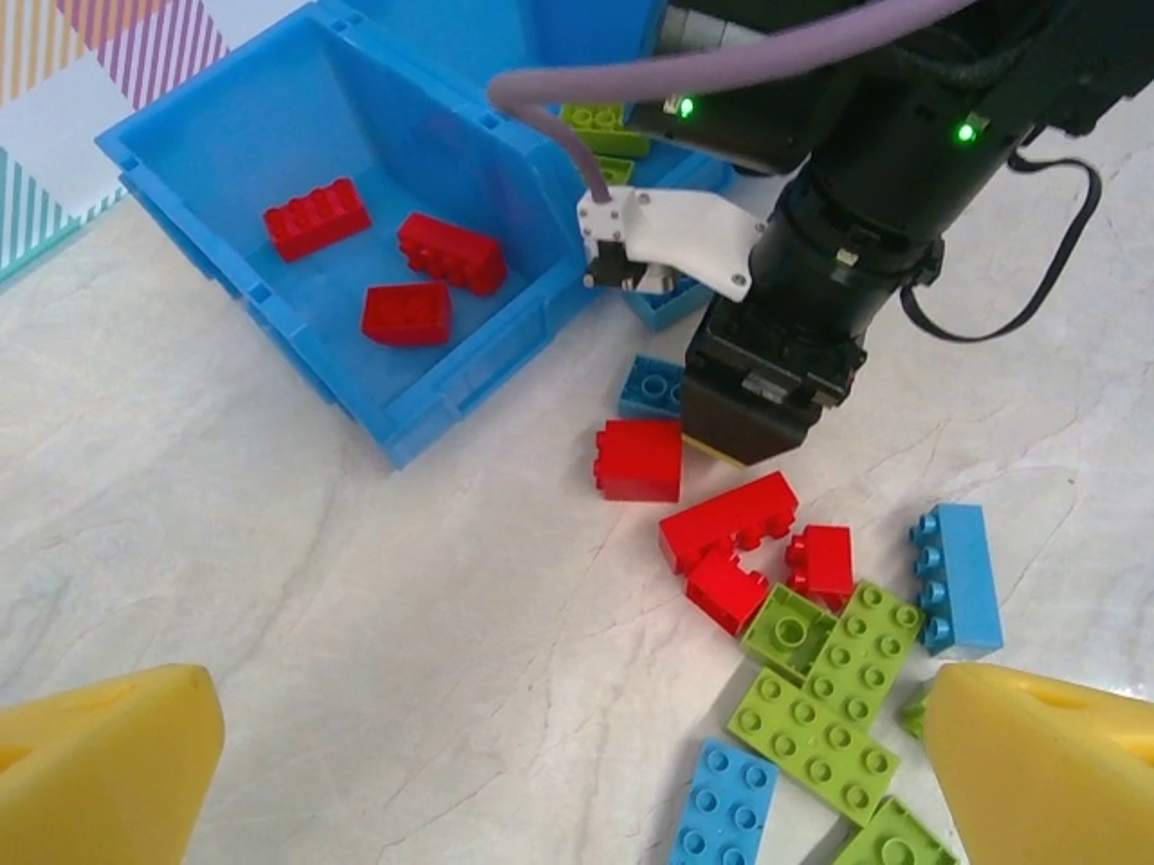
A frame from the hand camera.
To slide the green brick @ (826, 755) horizontally in the image until it touches the light blue brick @ (651, 395), which way does the green brick @ (826, 755) move, left or right?
=> left
If you read the image row by row starting at the top edge, which of the green brick @ (826, 755) or the light blue brick @ (651, 395) comes up first?
=> the light blue brick
To increase the gap between the light blue brick @ (651, 395) and the green brick @ (826, 755) by moving only the light blue brick @ (651, 395), do I sweep it right or left in the image?
=> left
Using screen coordinates where y increases downward, is the dy needed to move a cursor from the green brick @ (826, 755) to the light blue brick @ (651, 395) positive or negative?
=> negative
